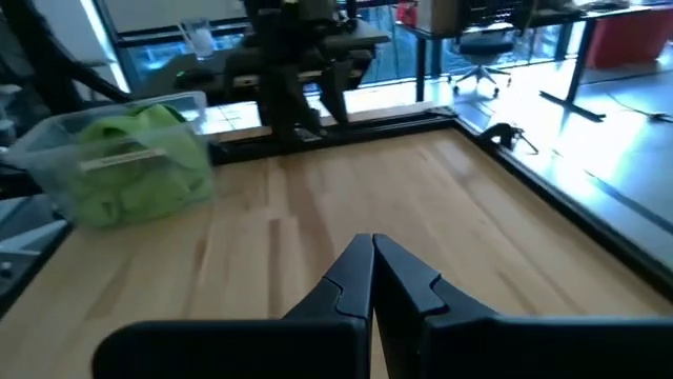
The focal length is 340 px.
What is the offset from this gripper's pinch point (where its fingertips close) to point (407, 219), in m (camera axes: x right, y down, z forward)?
(0.083, 0.023, 0.389)

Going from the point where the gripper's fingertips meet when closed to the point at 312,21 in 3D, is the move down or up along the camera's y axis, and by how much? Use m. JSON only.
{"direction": "up", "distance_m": 0.196}

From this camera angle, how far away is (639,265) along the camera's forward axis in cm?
37.5

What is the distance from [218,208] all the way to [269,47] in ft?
0.96

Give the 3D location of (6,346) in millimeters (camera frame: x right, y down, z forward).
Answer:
(-366, 170, 370)

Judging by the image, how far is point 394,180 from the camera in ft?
1.95

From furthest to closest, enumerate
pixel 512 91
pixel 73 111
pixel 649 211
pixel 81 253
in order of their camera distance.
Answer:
pixel 512 91, pixel 649 211, pixel 73 111, pixel 81 253

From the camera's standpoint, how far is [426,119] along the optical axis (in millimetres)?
776

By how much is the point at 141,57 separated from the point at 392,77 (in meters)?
2.42

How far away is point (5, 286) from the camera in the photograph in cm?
45.0

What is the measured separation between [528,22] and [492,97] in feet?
3.72

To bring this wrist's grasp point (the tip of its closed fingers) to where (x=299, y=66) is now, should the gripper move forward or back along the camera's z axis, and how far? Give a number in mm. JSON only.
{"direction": "forward", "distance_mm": 284}

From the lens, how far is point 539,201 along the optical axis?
50.7cm

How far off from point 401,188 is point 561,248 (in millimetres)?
240

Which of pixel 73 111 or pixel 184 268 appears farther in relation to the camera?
pixel 73 111

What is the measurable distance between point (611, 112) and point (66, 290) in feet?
11.89

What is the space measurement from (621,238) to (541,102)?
3.33 meters

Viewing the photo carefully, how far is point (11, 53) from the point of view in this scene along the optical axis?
1879mm

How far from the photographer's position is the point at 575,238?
1.424 ft

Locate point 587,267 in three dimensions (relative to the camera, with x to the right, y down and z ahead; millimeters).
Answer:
(283, 89, 393)

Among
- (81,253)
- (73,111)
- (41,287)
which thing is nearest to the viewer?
(41,287)

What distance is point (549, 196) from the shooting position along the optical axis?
49.8 cm

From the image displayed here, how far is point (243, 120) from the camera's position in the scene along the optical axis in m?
0.92

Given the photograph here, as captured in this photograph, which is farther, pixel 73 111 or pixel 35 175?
pixel 73 111

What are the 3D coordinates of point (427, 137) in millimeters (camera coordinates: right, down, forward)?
(180, -113, 728)

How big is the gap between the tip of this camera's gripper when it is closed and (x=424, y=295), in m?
0.04

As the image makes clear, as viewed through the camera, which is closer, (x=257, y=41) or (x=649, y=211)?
(x=257, y=41)
